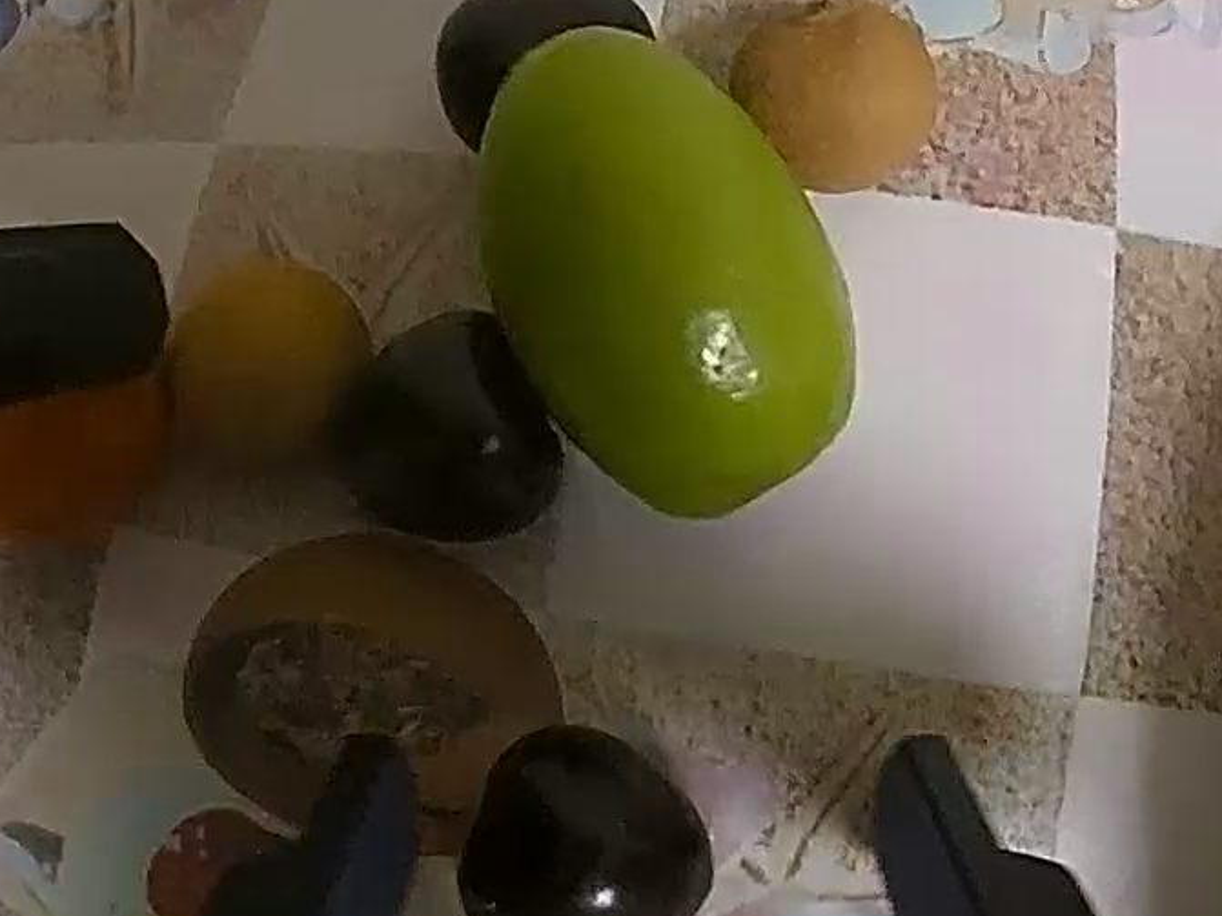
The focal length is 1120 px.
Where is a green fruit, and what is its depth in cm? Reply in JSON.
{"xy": [665, 288], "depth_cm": 11.0}
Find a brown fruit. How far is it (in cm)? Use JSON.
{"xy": [838, 82], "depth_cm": 12.7}
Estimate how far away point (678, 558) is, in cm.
13.8
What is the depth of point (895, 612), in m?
0.133
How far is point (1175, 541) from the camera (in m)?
0.129
